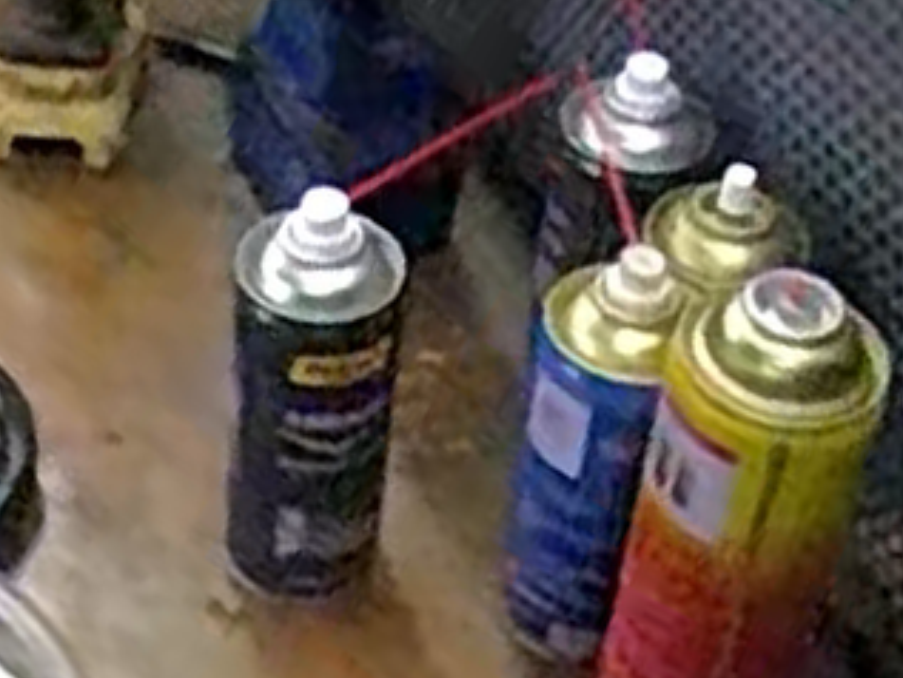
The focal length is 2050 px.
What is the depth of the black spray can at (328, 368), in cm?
79.1
